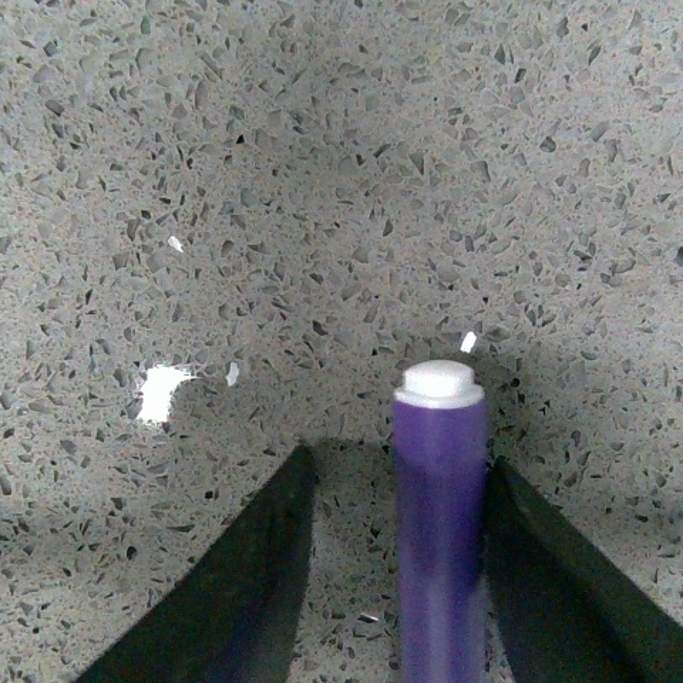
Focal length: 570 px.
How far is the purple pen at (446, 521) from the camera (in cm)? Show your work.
Physical span ≈ 1.4 cm
Edges: (397, 521), (481, 521)
Apparent span = 481 − 397 = 84 px
Depth = focal length × physical span / apparent span = 570 × 1.4 / 84 = 9.5 cm
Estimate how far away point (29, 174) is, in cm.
9.4
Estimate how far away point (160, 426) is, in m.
0.10
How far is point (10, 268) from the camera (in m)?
0.10
